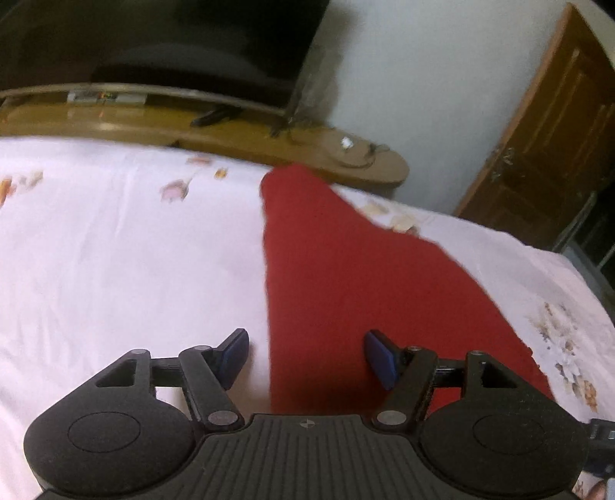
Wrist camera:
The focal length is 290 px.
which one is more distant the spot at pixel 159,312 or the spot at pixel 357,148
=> the spot at pixel 357,148
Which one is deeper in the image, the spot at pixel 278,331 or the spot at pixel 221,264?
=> Looks like the spot at pixel 221,264.
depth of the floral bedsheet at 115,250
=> Close to 19.1 cm.
